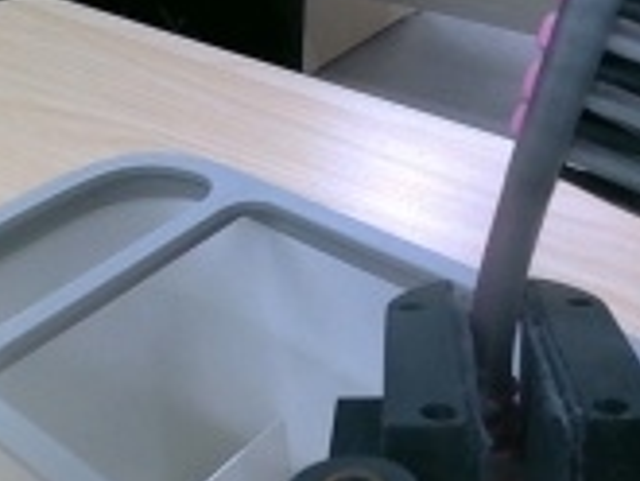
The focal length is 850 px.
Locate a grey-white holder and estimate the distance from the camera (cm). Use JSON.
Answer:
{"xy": [98, 320], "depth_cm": 17.0}

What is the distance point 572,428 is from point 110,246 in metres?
0.15

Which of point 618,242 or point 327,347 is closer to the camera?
point 327,347

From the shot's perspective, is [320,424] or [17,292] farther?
[320,424]

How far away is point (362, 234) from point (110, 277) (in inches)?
1.95

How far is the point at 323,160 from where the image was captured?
1.383ft

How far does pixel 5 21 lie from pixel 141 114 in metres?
0.19

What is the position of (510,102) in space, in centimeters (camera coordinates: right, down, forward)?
(43.2, -30.9, 189.1)

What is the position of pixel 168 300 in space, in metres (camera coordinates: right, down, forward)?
(-0.032, 0.013, 0.188)

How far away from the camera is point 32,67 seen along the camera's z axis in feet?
1.76

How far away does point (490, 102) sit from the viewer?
74.89 inches

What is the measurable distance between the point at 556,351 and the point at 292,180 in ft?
1.07

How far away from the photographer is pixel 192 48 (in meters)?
0.54

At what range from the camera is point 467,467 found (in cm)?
7.6

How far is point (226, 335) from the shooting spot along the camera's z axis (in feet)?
0.70

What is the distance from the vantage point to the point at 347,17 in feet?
6.99

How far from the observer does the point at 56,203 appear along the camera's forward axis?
19.5cm
